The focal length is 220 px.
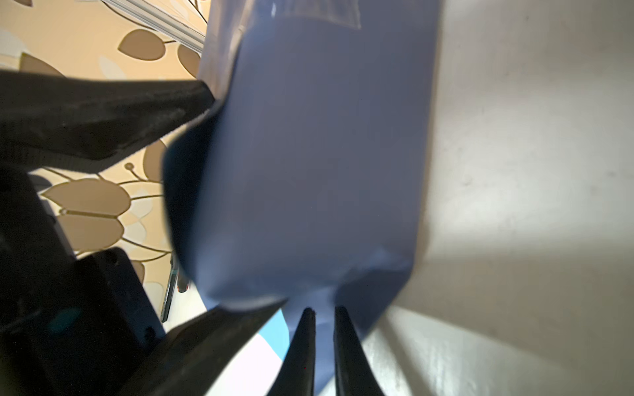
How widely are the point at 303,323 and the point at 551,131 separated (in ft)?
0.32

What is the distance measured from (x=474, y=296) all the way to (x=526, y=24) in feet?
0.27

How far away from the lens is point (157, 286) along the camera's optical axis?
588 millimetres

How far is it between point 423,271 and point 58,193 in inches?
28.34

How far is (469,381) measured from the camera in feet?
0.23

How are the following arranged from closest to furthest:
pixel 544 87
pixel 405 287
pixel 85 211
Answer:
1. pixel 544 87
2. pixel 405 287
3. pixel 85 211

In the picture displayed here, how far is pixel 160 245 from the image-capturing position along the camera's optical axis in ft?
1.96

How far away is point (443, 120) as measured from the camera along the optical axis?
8.3 centimetres

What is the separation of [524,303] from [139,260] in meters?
0.74

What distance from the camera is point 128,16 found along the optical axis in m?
0.55

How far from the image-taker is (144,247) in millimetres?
572

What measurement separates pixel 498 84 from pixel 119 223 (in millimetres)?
729

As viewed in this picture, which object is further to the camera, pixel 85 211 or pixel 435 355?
pixel 85 211

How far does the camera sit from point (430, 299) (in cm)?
8.2

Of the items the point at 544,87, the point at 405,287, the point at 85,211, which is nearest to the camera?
the point at 544,87

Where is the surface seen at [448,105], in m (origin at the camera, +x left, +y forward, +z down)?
(-0.047, 0.082, -0.031)

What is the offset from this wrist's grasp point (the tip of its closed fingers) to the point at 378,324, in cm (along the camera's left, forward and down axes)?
(-2.4, 0.0, 0.2)

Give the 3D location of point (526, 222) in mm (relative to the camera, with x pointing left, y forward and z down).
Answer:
(-57, 62, 7)

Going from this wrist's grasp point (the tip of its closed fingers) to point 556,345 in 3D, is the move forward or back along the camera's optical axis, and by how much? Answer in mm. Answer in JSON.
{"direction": "back", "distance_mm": 39}

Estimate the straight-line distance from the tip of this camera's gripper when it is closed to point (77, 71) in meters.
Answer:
0.75

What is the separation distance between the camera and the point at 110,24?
533 mm

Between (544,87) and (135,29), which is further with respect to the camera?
(135,29)

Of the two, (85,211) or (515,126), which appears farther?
(85,211)

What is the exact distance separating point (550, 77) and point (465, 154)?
27 millimetres

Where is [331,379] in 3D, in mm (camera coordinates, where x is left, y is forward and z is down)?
(-3, 60, 47)

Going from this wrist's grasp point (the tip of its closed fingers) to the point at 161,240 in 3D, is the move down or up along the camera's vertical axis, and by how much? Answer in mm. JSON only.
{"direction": "down", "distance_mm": 66}

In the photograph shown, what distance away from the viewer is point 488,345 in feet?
0.22
